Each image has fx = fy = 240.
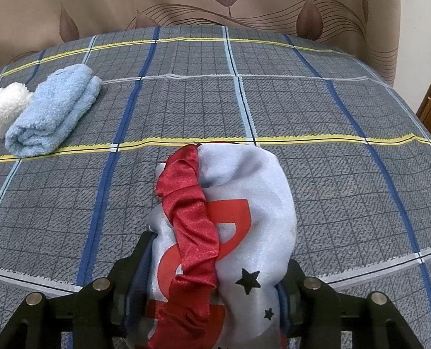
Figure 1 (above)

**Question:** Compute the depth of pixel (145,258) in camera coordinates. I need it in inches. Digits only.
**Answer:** 3.5

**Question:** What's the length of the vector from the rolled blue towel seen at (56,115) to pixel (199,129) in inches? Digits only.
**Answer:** 4.7

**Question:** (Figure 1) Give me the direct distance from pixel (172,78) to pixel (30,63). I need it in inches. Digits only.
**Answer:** 11.3

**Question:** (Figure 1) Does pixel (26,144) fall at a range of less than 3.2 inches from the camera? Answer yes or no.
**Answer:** No.

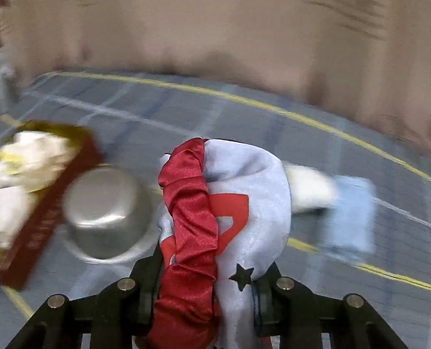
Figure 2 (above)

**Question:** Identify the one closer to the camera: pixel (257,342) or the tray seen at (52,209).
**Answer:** pixel (257,342)

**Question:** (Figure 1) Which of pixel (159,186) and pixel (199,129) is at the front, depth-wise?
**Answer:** pixel (159,186)

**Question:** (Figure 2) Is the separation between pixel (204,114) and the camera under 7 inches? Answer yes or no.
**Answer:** No.

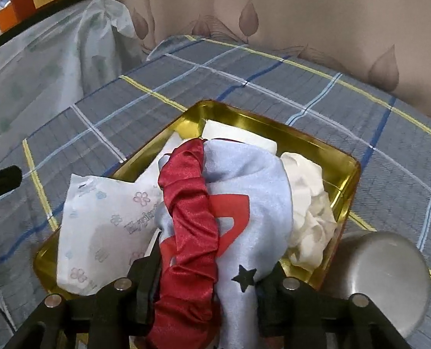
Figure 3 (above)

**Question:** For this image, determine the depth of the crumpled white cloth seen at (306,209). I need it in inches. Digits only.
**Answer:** 5.8

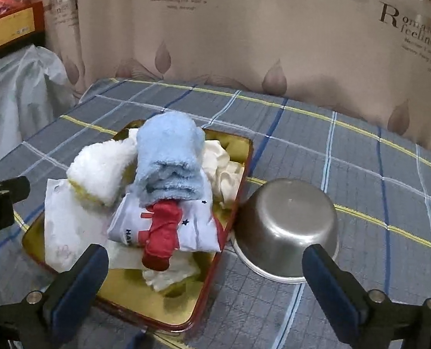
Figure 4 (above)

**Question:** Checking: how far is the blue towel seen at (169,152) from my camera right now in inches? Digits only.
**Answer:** 6.9

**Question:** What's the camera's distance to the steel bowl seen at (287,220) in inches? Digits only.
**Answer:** 8.2

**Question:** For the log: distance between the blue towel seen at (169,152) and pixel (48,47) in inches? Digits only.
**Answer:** 35.1

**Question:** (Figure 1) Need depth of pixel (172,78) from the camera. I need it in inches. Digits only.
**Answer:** 9.3

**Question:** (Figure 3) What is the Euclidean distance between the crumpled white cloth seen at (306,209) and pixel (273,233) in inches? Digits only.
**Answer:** 2.5

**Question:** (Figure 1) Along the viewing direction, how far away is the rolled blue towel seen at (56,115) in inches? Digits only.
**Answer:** 6.2

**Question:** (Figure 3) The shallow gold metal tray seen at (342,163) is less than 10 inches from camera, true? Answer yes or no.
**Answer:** Yes.

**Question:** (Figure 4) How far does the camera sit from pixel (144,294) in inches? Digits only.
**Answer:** 7.3

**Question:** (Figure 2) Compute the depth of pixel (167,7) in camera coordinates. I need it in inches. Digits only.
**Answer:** 13.6

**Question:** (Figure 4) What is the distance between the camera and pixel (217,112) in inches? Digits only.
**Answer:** 17.3

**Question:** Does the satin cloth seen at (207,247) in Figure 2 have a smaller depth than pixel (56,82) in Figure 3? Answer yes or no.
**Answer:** Yes.

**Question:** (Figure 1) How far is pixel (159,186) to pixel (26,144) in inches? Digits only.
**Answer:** 5.8

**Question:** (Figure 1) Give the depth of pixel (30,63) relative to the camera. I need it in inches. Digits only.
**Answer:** 11.1

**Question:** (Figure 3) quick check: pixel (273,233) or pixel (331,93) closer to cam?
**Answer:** pixel (273,233)

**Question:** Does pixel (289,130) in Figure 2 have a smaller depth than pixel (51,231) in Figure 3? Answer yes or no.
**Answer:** No.

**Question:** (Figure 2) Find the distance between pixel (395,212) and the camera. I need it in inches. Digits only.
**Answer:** 10.8

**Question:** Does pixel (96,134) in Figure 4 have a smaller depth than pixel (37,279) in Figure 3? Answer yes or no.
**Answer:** No.

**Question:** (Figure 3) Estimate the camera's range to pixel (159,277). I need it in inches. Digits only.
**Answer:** 3.4

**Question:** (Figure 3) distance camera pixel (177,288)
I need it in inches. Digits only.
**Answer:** 3.1

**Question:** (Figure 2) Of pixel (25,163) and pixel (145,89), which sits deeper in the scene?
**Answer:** pixel (145,89)

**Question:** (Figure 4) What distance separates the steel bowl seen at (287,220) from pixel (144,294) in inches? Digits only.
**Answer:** 5.8

